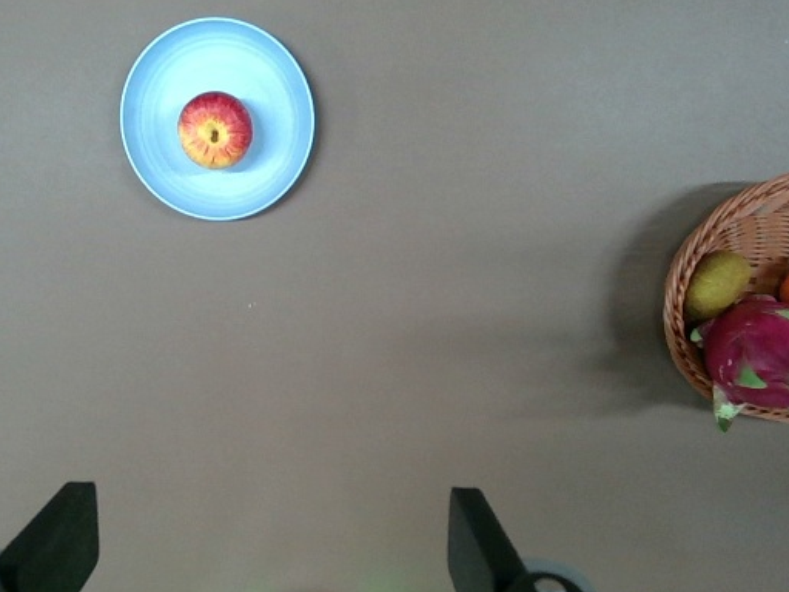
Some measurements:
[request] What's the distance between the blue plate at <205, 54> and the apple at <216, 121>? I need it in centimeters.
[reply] approx. 9.0 cm
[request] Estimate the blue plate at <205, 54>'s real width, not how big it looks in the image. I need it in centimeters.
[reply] approx. 19.8 cm
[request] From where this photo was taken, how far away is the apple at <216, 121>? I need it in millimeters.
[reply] approx. 563 mm
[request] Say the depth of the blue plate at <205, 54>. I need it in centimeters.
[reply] approx. 60.2 cm
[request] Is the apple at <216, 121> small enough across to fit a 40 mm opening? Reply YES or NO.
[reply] NO
